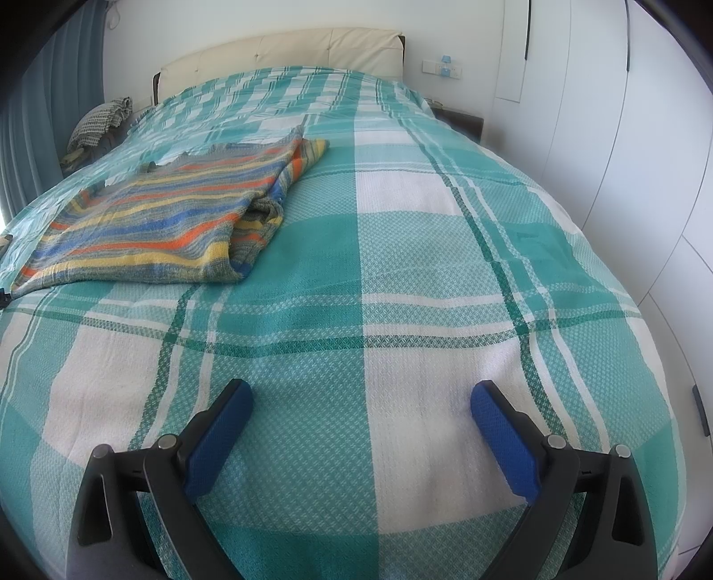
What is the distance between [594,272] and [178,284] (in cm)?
27.9

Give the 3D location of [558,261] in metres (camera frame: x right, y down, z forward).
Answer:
(0.132, -0.030, 0.147)

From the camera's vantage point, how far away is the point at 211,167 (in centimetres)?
24.8

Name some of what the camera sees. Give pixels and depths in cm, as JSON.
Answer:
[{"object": "bed", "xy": [401, 276], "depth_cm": 12.9}]

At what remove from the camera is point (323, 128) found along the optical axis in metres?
0.356

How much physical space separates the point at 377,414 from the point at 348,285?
2.40 inches

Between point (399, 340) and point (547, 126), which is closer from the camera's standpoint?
point (399, 340)

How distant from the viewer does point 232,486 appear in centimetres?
7.0

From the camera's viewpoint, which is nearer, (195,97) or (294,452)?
(294,452)

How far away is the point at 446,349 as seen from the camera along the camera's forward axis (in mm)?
101

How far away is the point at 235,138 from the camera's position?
0.352 meters

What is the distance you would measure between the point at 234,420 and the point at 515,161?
165.0 cm

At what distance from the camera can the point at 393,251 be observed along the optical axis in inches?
5.63

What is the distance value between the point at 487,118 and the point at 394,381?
1.999 metres

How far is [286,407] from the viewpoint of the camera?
90 millimetres

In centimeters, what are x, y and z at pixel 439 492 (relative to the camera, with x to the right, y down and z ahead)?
(2.5, 5.8, 6.8)

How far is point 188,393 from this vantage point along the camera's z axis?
0.088m

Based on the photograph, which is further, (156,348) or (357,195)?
(357,195)
